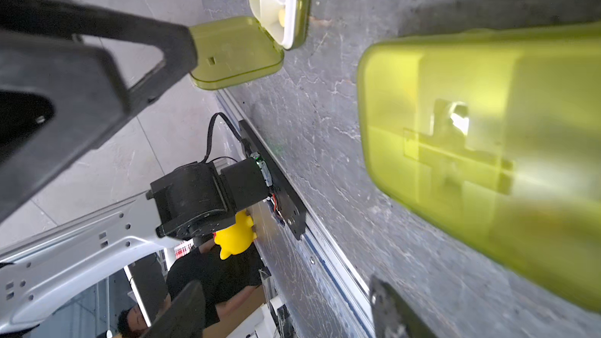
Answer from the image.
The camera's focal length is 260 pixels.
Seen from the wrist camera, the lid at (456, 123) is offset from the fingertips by 0.05m to the right.
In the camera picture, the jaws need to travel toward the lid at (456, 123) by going up.
